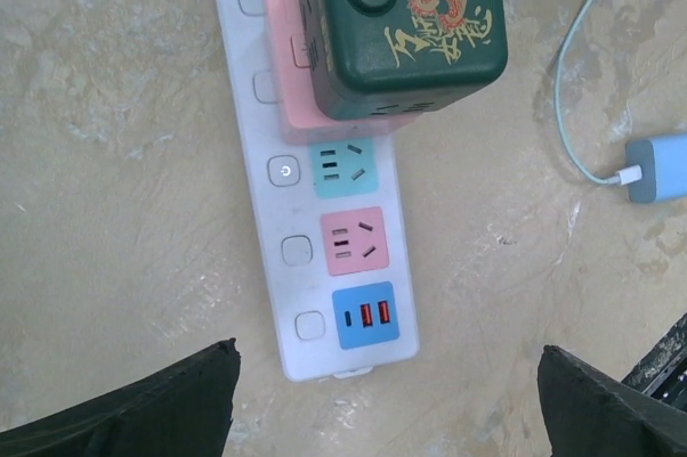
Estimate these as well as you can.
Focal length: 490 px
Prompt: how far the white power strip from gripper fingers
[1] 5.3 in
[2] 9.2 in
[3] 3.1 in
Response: [1]

